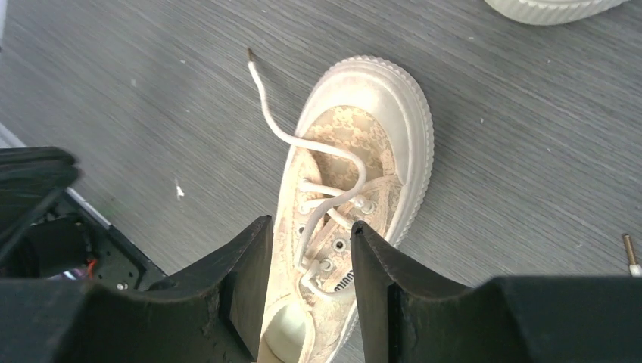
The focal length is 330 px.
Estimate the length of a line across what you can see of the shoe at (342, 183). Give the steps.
True size: about 19.8 cm
Edge pixels: (339, 63), (348, 336)
Size in the image = sqrt((348 - 339)^2 + (336 - 63)^2) = 273 px
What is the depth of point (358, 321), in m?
0.28
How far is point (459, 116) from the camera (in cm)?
22.4
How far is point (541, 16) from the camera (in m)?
0.18
